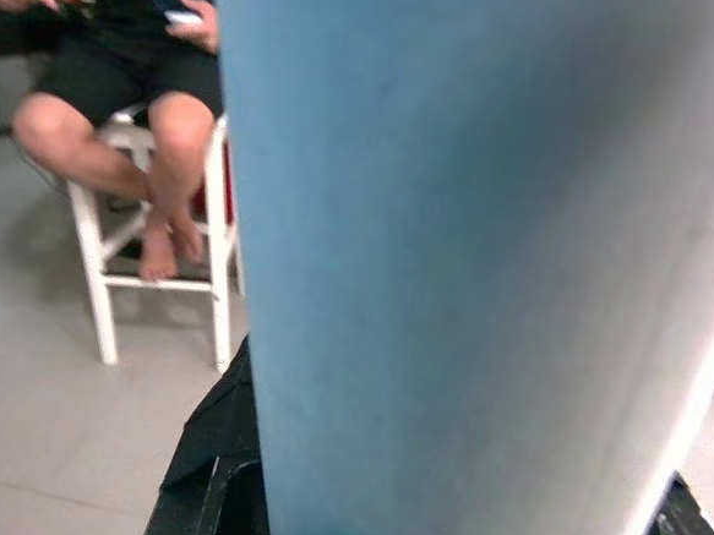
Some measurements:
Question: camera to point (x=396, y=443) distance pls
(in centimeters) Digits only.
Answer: 5.6

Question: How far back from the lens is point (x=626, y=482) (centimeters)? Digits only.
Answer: 6.1

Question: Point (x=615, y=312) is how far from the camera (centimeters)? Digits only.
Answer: 5.1

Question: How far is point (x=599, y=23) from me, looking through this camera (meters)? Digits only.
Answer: 0.044

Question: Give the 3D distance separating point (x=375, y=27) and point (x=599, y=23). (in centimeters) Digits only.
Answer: 2.0

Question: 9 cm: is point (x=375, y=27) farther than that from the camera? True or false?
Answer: False

